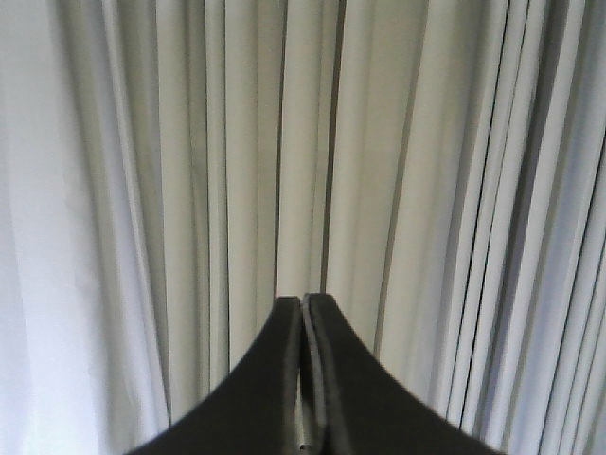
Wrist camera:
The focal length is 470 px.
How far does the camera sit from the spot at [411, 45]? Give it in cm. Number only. 94.9
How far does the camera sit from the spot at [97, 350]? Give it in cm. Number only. 96.0
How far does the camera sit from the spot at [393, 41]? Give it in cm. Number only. 94.1
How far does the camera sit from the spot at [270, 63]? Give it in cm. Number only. 93.7
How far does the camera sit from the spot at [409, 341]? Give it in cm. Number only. 111.6
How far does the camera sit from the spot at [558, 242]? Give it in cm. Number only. 103.0
